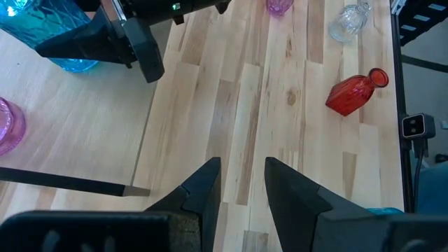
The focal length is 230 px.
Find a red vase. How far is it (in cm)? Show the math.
Position in the image: (351, 94)
Edges: (330, 107), (384, 72)
Size in pixels = sqrt((384 - 330)^2 + (107 - 72)^2) = 64 px
Real size ≈ 11.5 cm
Depth = focal length * real size / size in pixels = 230 * 11.5 / 64 = 41.3 cm
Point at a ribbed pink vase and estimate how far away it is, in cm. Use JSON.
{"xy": [12, 125], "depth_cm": 22.5}
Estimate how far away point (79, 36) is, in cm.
20.3
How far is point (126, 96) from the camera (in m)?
0.267
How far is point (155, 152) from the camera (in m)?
0.398
